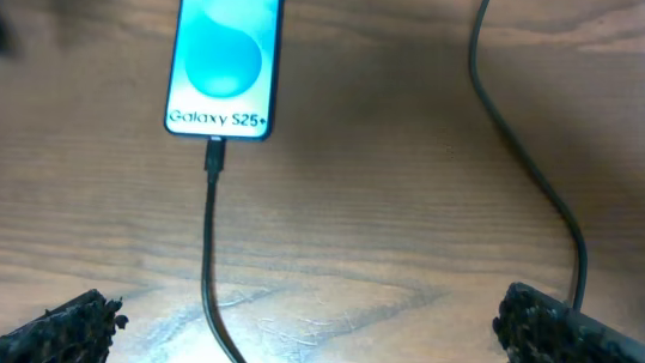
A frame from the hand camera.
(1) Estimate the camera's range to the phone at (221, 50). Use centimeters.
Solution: around 27.5 centimetres
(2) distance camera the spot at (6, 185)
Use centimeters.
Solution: around 25.3 centimetres
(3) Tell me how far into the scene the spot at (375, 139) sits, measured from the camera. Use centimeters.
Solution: around 28.1 centimetres
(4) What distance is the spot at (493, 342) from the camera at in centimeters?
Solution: around 26.2 centimetres
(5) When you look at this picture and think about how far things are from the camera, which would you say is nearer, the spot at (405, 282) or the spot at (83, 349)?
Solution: the spot at (83, 349)
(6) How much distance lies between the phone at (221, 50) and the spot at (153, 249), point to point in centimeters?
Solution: around 14.7 centimetres
